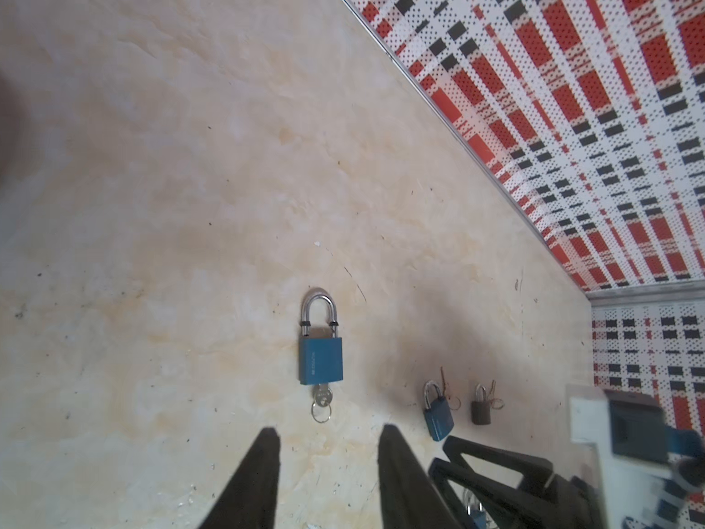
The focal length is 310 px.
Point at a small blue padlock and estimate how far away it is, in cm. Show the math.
Position in the image: (320, 351)
Endpoints: (301, 336), (337, 336)
Span in pixels = 337 − 301 = 36 px
True span ≈ 3.6 cm
Depth = focal length × true span ÷ span in pixels = 310 × 3.6 ÷ 36 = 31.0 cm
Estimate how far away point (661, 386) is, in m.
0.68
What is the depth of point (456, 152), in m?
0.53
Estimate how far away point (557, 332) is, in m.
0.64
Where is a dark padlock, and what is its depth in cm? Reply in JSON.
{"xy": [481, 404], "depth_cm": 43.0}
